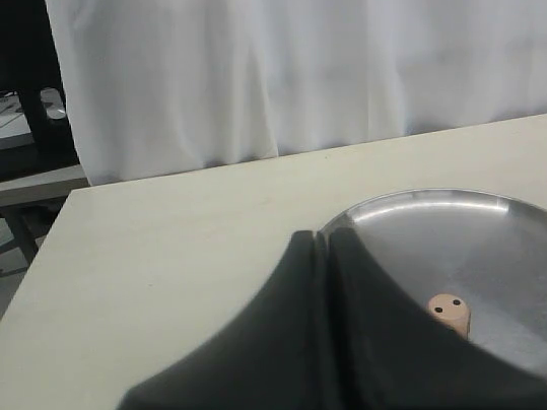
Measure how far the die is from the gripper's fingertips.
10.5 inches.
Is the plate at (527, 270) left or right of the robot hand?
Right.
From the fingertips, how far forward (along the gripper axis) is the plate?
10.4 inches.
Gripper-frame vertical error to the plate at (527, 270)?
Down by 6.7 inches.
